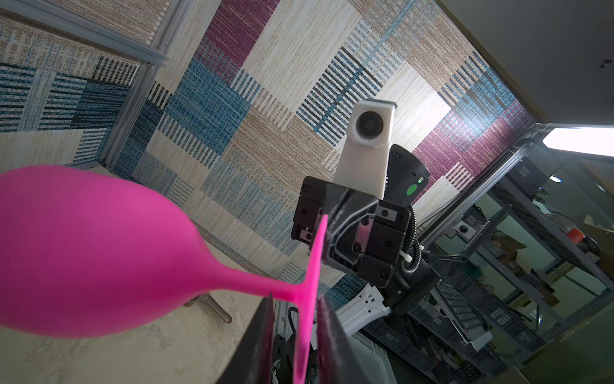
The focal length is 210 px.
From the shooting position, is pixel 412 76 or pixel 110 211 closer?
pixel 110 211

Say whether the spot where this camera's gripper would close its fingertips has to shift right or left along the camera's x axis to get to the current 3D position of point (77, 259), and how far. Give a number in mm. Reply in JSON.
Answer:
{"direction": "left", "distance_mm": 88}

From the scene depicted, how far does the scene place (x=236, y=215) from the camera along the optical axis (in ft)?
2.57

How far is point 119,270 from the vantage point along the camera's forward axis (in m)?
0.09

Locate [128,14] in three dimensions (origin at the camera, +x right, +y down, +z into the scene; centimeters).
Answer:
(-39.2, -37.8, 50.5)

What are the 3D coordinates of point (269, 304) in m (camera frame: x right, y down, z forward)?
(-0.010, 0.044, 0.085)

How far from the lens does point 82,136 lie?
608 millimetres

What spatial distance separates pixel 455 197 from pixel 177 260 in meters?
0.86

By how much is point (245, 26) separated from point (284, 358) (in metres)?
0.81

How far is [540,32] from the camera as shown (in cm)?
161.7

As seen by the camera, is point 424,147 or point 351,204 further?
point 424,147

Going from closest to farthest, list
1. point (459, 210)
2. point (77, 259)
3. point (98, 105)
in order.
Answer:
point (77, 259)
point (98, 105)
point (459, 210)

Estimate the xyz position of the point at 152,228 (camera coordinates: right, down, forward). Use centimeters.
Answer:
(-7.0, 2.0, 10.6)

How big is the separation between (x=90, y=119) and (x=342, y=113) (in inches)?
28.28

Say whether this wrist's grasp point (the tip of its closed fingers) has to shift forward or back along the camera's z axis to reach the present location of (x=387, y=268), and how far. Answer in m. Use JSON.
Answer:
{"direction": "forward", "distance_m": 0.090}

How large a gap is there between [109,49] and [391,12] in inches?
28.53

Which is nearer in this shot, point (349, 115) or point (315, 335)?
point (315, 335)

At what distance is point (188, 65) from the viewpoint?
25.53 inches

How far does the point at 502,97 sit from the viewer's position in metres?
0.63

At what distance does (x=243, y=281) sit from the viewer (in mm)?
109

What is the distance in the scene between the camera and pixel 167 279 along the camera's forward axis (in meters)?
0.10

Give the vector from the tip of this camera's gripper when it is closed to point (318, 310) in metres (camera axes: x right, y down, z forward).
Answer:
(0.010, -0.007, -0.013)

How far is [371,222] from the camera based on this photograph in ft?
0.61

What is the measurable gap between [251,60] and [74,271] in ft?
2.18

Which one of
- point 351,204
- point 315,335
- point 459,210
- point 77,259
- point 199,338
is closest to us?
point 77,259

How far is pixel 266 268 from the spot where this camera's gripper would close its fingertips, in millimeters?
796

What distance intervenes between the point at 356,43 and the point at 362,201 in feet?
1.92
